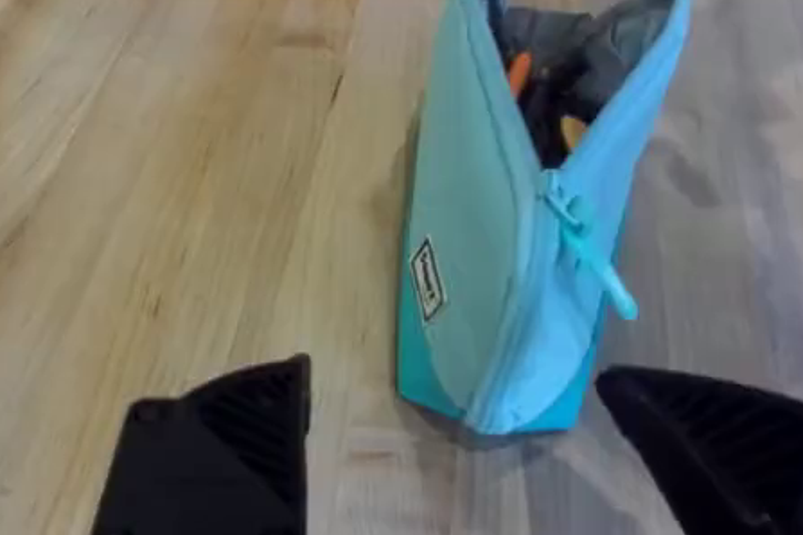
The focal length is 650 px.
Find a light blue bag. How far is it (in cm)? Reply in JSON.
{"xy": [509, 277], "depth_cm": 22.4}
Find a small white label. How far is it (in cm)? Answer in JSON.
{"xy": [424, 268], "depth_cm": 27.6}
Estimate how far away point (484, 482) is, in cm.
26.9
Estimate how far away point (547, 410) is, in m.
0.262
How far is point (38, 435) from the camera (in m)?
0.277
